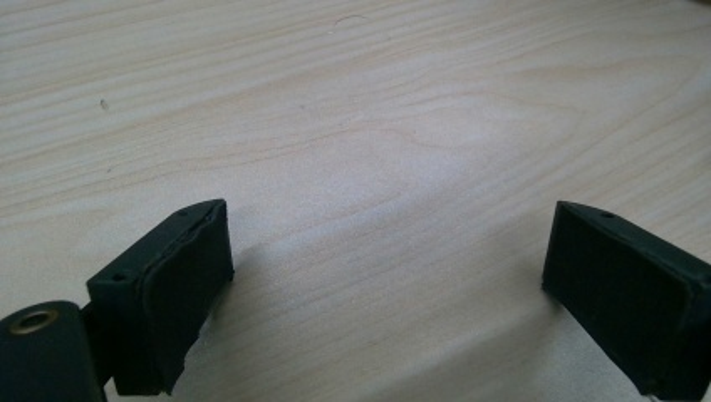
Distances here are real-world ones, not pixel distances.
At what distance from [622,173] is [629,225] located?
0.180 ft

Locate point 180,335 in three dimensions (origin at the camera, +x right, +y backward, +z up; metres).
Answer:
(-0.033, -0.069, -0.026)

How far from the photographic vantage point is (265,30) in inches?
5.74

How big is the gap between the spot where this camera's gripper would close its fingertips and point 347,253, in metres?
0.02

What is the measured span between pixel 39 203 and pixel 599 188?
17.2 centimetres

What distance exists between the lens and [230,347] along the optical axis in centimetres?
9.1

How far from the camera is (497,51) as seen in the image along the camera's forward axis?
0.14m

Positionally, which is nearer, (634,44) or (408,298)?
(408,298)

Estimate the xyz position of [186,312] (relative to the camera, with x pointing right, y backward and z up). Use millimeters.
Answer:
(-33, -72, -22)

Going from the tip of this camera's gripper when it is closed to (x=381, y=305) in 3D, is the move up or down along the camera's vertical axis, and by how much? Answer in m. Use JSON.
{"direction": "down", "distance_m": 0.020}

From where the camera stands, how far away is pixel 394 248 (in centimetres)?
10.3

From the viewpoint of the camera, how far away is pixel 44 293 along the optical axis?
9.8cm

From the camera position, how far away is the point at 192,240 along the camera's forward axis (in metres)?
0.07

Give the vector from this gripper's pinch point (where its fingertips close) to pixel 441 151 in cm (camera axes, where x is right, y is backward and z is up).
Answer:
(1.8, -0.4, 2.3)

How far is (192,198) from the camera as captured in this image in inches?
4.36

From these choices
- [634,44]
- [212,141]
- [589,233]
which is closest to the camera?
[589,233]

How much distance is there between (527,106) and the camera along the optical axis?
12.6 centimetres

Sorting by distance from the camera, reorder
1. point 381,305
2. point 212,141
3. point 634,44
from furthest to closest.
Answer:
point 634,44 > point 212,141 > point 381,305

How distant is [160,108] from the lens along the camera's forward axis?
12.8cm

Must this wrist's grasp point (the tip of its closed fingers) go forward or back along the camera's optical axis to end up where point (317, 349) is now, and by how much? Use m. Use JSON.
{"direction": "back", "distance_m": 0.023}

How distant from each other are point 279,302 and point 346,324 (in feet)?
0.06

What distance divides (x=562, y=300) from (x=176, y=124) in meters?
0.13

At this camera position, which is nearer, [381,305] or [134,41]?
[381,305]

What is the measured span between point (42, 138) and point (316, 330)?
4.49 inches

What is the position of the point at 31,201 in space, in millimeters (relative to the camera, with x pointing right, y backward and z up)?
(-100, -111, 0)

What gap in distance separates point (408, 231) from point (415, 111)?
4.5 centimetres
